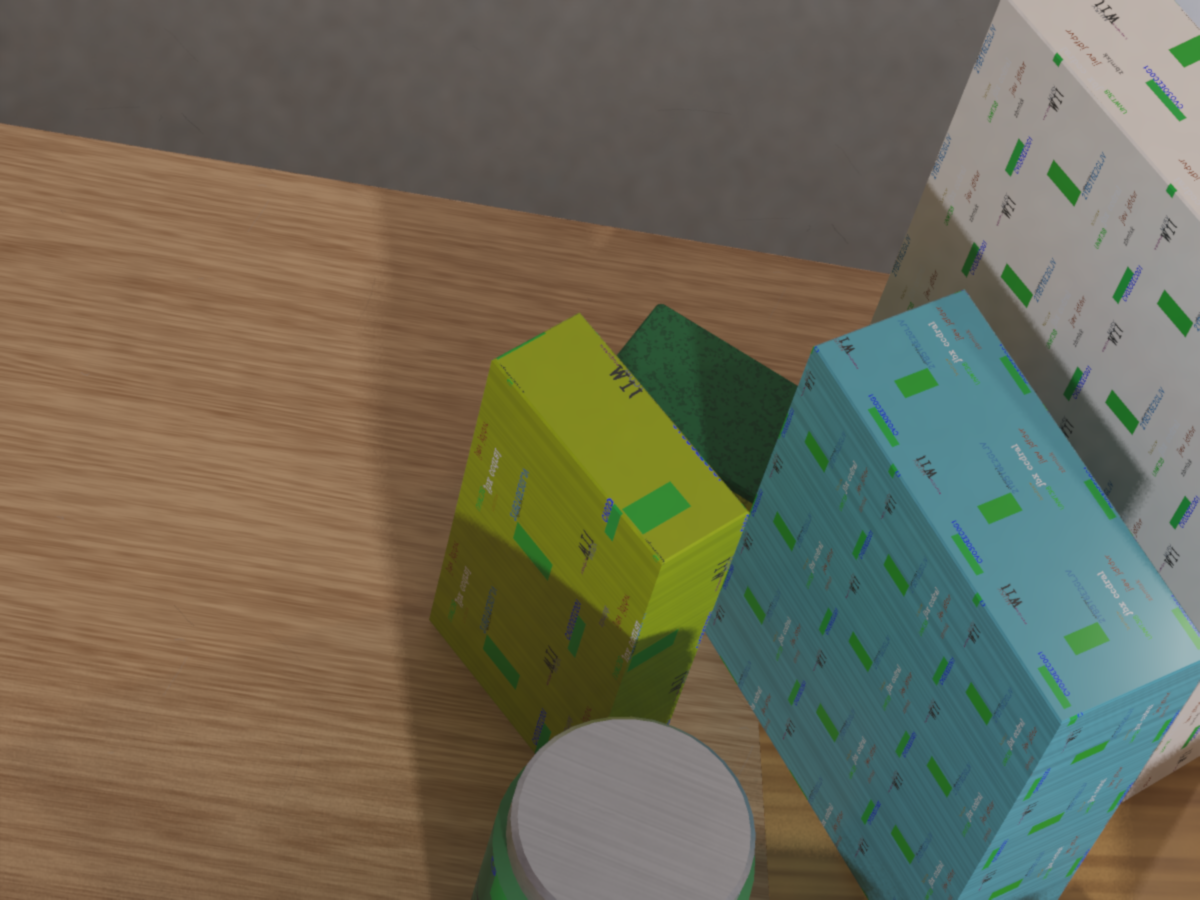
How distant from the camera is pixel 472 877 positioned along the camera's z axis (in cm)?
123.8

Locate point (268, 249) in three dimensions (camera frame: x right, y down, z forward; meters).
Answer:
(-0.135, -0.082, 1.374)

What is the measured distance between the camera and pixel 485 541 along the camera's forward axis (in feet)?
3.988

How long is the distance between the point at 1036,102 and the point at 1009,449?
4.76 inches

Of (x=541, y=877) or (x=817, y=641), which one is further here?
(x=817, y=641)

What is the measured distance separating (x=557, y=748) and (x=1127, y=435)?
0.794ft

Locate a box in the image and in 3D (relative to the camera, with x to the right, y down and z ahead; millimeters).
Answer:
(581, 541), at (-6, 31, 1151)

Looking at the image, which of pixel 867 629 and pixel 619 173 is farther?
pixel 619 173

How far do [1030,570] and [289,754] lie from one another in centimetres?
30.4

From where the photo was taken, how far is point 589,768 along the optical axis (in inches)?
43.28

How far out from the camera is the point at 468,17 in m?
1.694

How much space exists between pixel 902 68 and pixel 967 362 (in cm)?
57.2

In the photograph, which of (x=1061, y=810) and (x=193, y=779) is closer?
(x=1061, y=810)

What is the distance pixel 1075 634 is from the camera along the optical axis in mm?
1098

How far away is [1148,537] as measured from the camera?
1.206 metres

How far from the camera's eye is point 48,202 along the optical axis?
136.9 cm

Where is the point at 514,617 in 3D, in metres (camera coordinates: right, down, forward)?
(-0.031, 0.061, 1.226)

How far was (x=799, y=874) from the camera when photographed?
126.0cm
